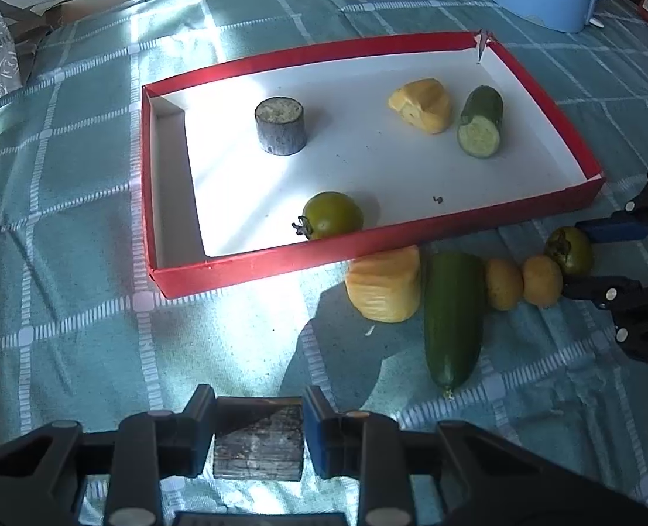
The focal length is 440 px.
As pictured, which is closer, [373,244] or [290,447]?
[290,447]

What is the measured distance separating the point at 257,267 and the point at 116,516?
186 mm

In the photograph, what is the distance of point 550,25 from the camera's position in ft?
1.486

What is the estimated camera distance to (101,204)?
28.6 cm

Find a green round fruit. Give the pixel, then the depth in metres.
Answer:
[331,213], 0.243 metres

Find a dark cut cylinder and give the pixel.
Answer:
(280,126)

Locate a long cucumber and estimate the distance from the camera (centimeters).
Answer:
(453, 315), 21.9 centimeters

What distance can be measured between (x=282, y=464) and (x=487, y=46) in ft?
1.292

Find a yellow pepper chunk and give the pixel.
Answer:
(385, 291)

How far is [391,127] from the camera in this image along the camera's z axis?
0.323 meters

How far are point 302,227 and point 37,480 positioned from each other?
0.654 feet

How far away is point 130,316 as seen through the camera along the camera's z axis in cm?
23.6

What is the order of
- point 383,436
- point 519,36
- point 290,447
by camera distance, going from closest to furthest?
point 383,436 → point 290,447 → point 519,36

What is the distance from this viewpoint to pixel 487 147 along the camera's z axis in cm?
29.9

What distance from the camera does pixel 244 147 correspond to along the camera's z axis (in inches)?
12.25

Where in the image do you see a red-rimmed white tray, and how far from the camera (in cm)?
(333, 256), 24.9 cm

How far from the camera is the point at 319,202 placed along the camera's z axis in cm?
24.5

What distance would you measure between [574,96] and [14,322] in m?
0.530

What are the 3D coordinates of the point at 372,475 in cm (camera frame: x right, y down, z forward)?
(1.0, 4.0, 7.5)

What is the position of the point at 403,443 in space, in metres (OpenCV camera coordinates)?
(0.019, 0.040, 0.092)

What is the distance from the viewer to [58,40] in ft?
1.446

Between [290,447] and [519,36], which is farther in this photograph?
[519,36]
